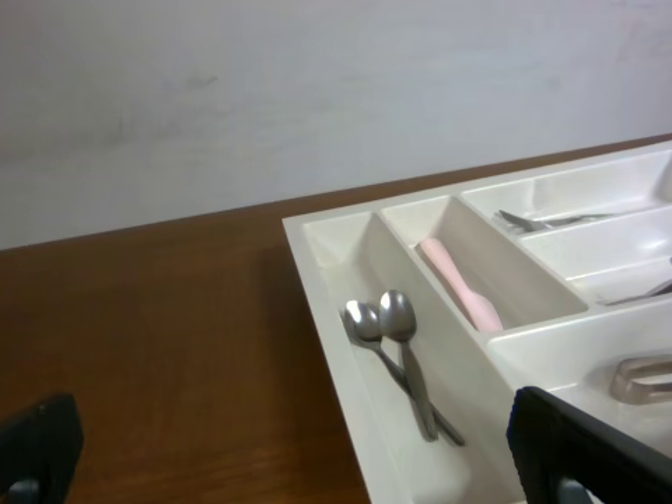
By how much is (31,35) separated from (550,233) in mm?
571

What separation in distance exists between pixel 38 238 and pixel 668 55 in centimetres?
87.4

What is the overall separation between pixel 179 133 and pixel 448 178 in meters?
0.358

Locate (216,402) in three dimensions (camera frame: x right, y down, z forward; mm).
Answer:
(-86, 108, 321)

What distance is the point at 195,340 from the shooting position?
0.382 metres

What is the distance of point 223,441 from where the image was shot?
292 millimetres

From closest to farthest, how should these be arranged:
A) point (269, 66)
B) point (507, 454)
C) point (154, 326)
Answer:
point (507, 454)
point (154, 326)
point (269, 66)

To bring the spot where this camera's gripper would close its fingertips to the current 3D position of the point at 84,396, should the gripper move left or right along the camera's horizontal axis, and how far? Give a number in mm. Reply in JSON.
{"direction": "left", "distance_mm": 186}

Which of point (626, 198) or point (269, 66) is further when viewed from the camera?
point (269, 66)

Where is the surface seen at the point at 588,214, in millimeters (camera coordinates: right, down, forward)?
(258, -38, 488)

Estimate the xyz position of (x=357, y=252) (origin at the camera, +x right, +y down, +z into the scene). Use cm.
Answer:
(2.1, 0.1, 45.8)

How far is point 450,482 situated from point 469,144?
0.489 metres

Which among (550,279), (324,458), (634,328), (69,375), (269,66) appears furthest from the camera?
(269,66)

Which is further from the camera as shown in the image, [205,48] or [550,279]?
[205,48]

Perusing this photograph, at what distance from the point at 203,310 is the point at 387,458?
0.254 m

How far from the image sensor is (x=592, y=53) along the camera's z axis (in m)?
0.614

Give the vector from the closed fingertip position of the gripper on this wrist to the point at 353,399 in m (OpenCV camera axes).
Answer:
(0.018, 0.047, 0.157)

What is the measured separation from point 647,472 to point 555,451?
2.0 centimetres

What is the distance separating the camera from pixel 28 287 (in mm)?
487

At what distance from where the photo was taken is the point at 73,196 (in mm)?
565

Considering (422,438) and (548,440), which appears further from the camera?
(422,438)

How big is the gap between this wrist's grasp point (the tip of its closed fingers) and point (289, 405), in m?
0.232

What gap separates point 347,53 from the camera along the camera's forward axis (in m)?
0.555

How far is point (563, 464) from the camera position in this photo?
81mm

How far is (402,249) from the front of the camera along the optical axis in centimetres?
39.1

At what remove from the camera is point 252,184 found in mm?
606

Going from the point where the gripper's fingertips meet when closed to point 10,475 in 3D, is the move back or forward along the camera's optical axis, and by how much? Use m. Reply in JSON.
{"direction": "back", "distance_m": 0.026}
